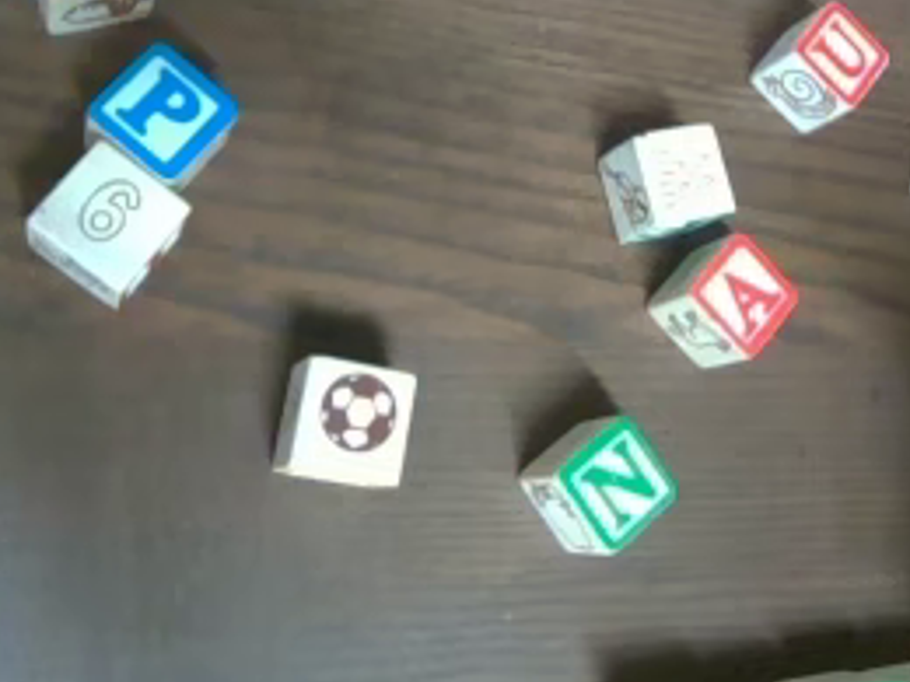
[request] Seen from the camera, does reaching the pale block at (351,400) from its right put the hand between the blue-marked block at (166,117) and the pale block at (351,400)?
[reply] no
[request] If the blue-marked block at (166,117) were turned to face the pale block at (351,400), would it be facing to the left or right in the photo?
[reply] right
